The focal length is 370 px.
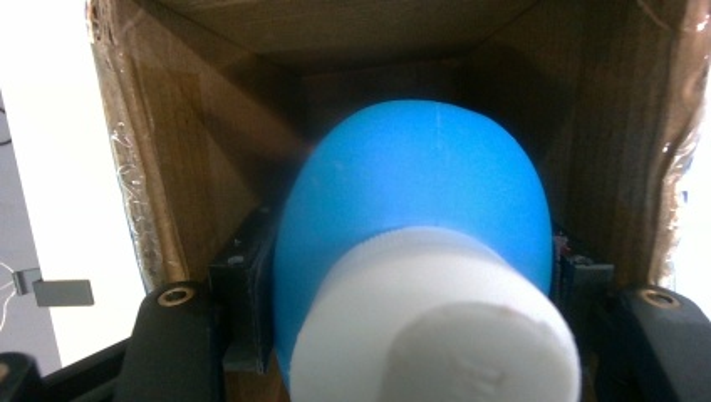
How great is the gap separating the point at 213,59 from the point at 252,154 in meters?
0.030

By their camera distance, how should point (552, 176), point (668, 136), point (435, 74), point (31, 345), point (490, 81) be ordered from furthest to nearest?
1. point (31, 345)
2. point (435, 74)
3. point (490, 81)
4. point (552, 176)
5. point (668, 136)

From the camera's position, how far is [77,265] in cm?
27.7

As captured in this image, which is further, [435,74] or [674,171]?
[435,74]

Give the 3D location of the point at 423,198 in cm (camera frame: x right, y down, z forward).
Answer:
(1.3, 0.0, 6.8)

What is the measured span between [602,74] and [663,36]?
0.017m

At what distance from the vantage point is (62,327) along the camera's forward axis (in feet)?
0.947

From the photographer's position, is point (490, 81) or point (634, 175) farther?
point (490, 81)

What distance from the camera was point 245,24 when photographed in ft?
0.316

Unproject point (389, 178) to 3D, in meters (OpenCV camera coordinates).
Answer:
(0.006, -0.004, 0.069)

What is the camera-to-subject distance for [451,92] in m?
0.220

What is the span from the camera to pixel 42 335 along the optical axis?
29.6 cm

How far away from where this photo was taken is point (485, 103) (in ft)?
0.562

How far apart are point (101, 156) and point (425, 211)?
0.893 ft

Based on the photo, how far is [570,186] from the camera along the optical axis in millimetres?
79

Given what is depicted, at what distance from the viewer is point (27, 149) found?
0.260m

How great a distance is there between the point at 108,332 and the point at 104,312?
1.7 cm

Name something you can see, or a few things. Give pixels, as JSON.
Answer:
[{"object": "white cap", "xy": [415, 252]}]
